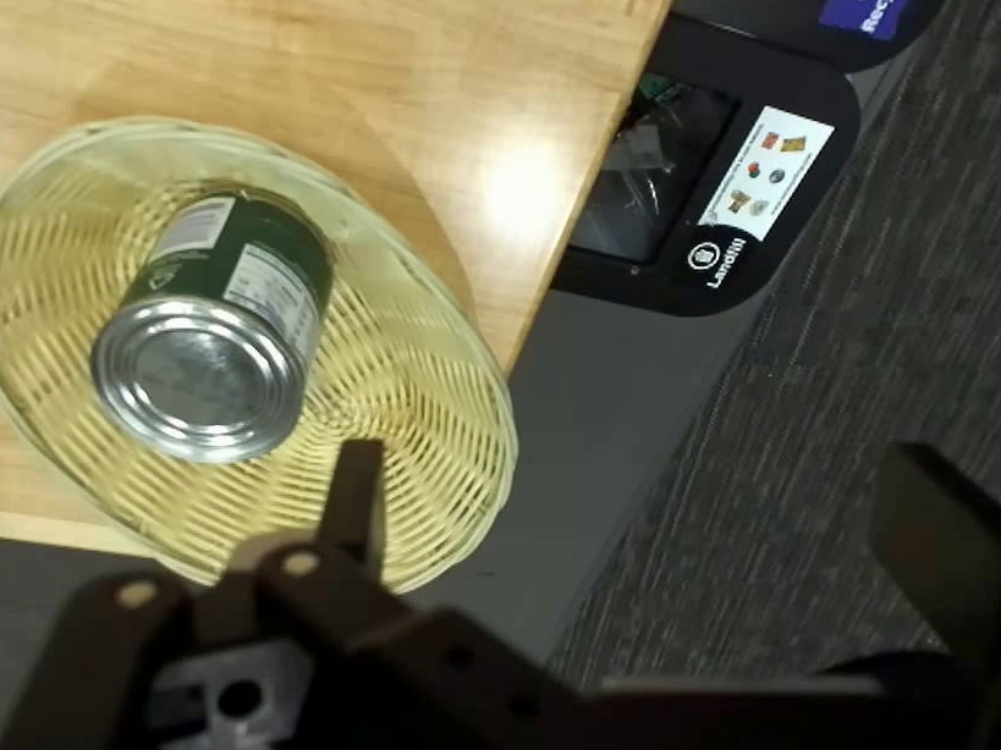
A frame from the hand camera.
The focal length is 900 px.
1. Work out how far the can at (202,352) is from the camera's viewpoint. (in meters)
0.27 m
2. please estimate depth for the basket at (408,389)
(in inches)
16 in
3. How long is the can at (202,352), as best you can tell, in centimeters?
10 cm
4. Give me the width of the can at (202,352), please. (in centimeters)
6 cm
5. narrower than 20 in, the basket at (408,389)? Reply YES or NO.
YES
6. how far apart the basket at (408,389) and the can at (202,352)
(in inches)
5 in
